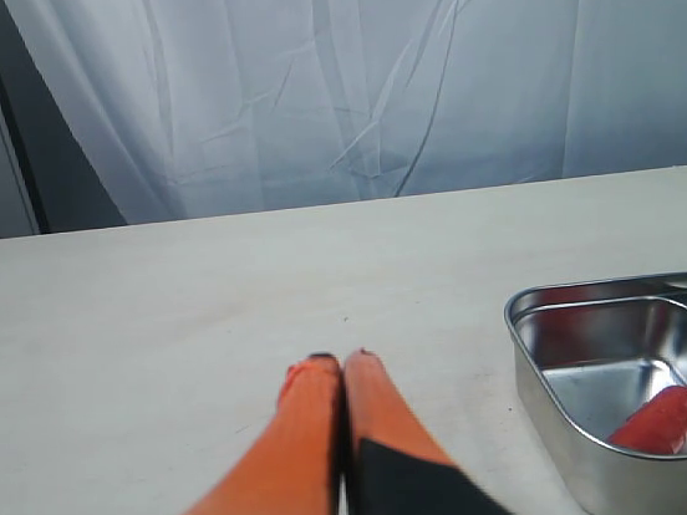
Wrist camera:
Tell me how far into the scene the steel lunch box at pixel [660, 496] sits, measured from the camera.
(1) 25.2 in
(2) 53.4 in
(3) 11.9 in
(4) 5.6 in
(3)
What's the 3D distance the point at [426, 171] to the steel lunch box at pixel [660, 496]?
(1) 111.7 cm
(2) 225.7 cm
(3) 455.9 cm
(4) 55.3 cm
(4)
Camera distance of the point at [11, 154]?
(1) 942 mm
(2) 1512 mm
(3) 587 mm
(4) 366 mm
(1)
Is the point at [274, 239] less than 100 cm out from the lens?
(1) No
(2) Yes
(2)
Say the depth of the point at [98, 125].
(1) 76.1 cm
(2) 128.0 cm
(1)
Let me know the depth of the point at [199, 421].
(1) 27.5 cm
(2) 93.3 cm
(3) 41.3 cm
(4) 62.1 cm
(3)
